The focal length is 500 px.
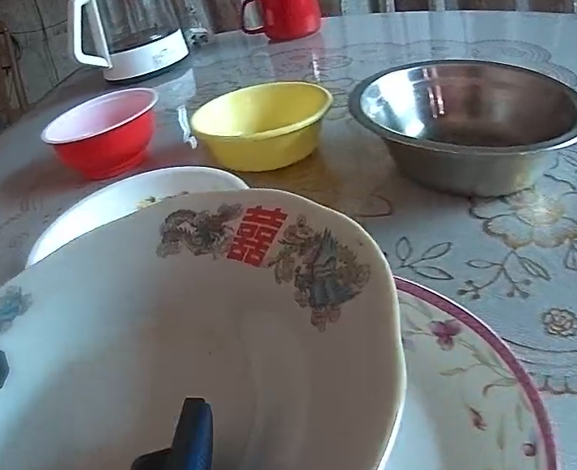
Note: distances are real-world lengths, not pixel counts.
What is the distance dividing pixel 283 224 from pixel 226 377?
0.162 ft

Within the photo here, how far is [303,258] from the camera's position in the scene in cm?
14.0

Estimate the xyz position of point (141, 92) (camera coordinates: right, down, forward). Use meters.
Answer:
(-0.142, -0.142, 0.462)

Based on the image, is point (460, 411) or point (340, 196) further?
point (340, 196)

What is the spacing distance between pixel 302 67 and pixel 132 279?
47.9 cm

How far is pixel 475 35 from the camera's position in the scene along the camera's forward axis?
633 millimetres

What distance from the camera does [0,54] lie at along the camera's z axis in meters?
1.983

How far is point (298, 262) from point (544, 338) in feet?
0.493

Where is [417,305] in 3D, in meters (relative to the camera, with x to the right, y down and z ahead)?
(0.059, 0.031, 0.220)

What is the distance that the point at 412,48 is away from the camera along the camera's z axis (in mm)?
605

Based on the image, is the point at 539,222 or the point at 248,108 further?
the point at 248,108

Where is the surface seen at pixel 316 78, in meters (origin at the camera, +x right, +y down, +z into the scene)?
(0.033, -0.181, 0.554)

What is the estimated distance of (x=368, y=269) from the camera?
121mm

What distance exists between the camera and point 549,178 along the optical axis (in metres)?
0.326

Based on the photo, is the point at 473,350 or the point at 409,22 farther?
the point at 409,22

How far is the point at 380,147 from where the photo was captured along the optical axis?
0.393 metres

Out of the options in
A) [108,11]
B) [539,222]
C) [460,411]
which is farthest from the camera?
[108,11]

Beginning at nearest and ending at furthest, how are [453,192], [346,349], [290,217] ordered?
[346,349] → [290,217] → [453,192]

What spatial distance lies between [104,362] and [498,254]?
0.717 feet

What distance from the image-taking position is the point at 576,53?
0.548 m

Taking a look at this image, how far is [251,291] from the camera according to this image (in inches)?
5.95

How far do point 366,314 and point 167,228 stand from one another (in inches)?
3.71

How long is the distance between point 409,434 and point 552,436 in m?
0.059
